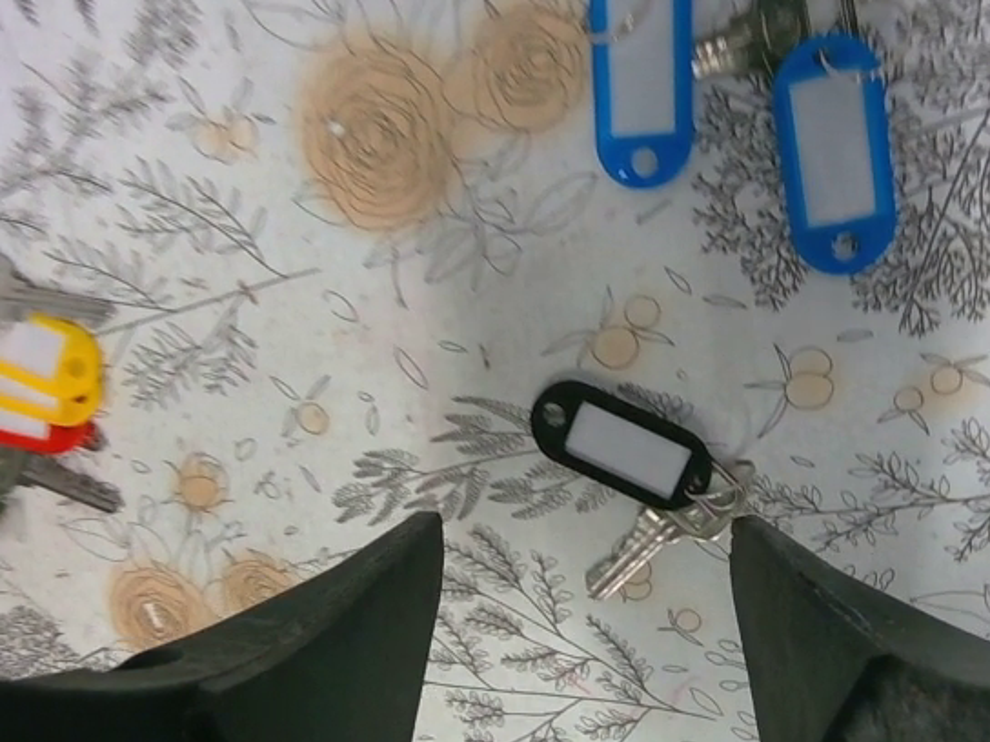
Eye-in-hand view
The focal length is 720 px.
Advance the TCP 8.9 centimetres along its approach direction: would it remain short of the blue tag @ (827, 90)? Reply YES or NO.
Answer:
NO
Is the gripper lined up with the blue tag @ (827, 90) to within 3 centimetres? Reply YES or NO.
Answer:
NO
